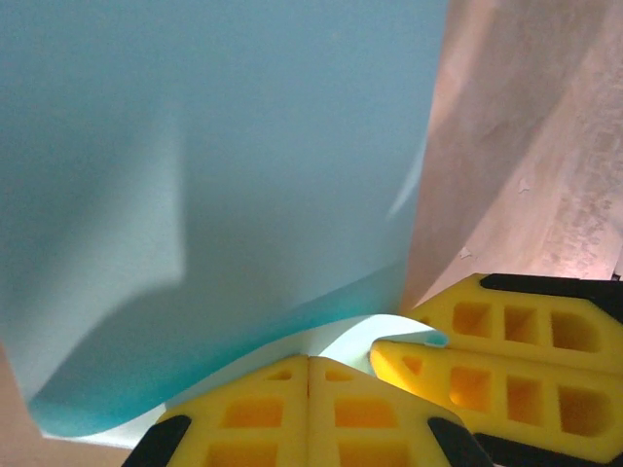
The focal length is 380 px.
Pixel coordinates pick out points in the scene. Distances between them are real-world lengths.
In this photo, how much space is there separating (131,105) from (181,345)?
44 mm

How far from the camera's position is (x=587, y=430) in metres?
0.09

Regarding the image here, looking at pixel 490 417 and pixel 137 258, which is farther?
pixel 490 417

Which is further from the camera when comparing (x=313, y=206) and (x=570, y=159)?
(x=570, y=159)

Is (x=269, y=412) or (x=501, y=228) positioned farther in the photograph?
(x=501, y=228)

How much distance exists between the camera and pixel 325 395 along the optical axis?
0.07 m

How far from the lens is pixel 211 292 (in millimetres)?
74

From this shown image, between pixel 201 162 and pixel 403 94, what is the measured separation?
5.8 cm

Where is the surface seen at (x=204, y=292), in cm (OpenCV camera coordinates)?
(-1.9, 1.1, 7.3)

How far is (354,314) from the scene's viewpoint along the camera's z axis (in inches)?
4.30

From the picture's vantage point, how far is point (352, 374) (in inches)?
3.19

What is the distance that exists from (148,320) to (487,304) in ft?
0.29

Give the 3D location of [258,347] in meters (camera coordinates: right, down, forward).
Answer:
(-0.011, 0.025, 0.086)

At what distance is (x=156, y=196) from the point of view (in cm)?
6.1

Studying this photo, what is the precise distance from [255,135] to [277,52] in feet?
0.05

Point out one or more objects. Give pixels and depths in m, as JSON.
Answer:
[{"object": "sheet", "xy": [214, 195], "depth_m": 0.068}]

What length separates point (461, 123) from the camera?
121mm

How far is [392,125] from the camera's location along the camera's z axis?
0.319ft
